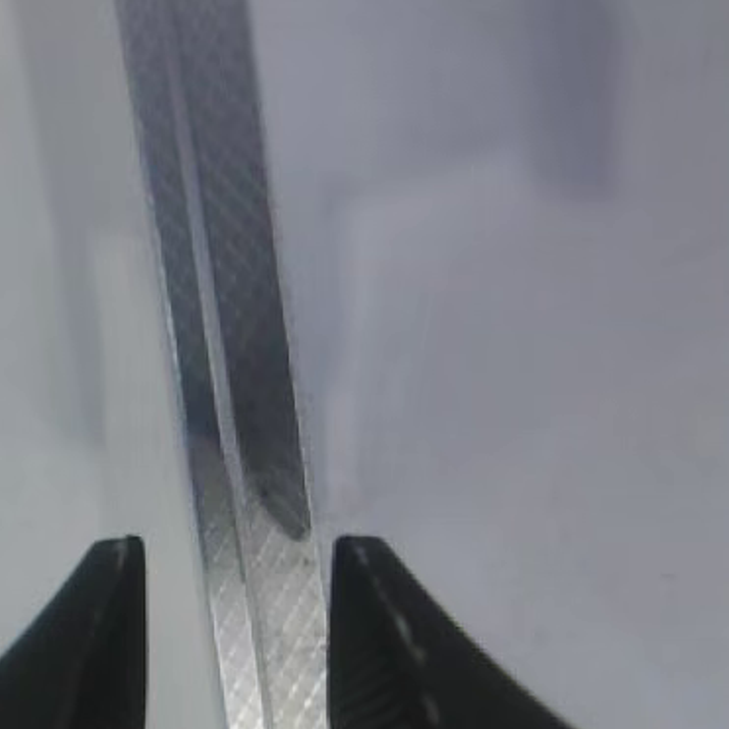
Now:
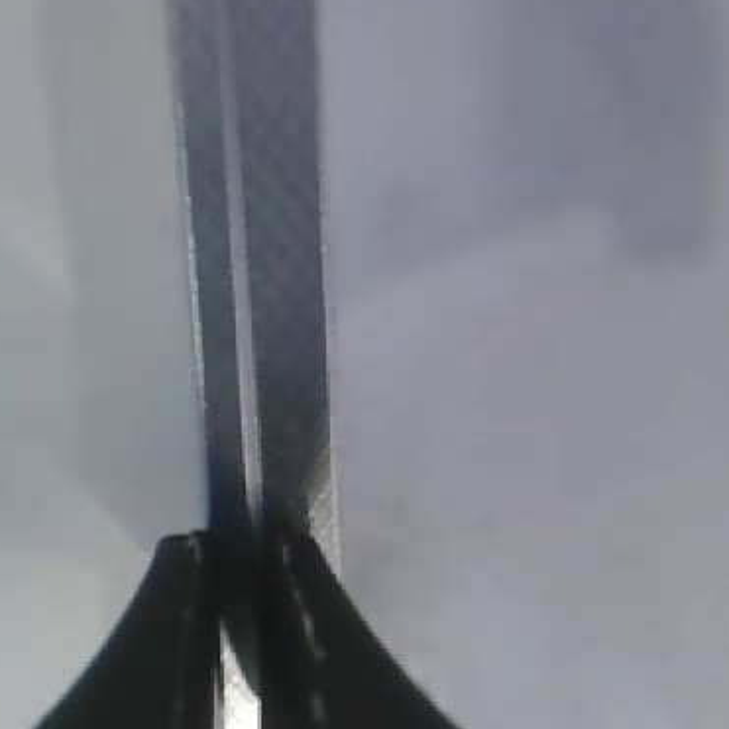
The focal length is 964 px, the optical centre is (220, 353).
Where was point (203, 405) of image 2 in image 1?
[185, 382]
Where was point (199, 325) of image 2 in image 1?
[177, 312]
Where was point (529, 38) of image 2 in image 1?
[436, 51]
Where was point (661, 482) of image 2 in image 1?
[586, 426]
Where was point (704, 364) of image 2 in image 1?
[614, 320]
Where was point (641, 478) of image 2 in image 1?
[568, 423]
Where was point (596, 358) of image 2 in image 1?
[518, 320]
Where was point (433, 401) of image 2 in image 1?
[381, 366]
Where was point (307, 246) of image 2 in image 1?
[264, 239]
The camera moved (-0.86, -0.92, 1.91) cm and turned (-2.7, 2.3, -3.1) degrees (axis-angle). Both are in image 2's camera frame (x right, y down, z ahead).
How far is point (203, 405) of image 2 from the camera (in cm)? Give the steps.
Same point in image 1: (185, 382)
Lens distortion: small
With the camera's turn undone = (185, 382) rotated by (2.7, -2.3, 3.1) degrees = (146, 334)
Shift in y = 334 - 405 = -71 px
Pixels from centre = 334 - 353 = -19 px
Depth = (focal length * move down - pixels from centre * move ahead) / shift = (964 * (-0.92) - (-19) * 1.91) / (-71) = (-886.88 - (-36.29)) / (-71) = -850.59 / (-71) = 12.0 cm
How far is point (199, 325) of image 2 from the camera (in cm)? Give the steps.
Same point in image 1: (177, 312)
Lens distortion: small
With the camera's turn undone = (177, 312) rotated by (2.7, -2.3, 3.1) degrees = (141, 263)
Shift in y = 263 - 325 = -62 px
Pixels from centre = 263 - 353 = -90 px
Depth = (focal length * move down - pixels from centre * move ahead) / shift = (964 * (-0.92) - (-90) * 1.91) / (-62) = (-886.88 - (-171.9)) / (-62) = -714.98 / (-62) = 11.5 cm
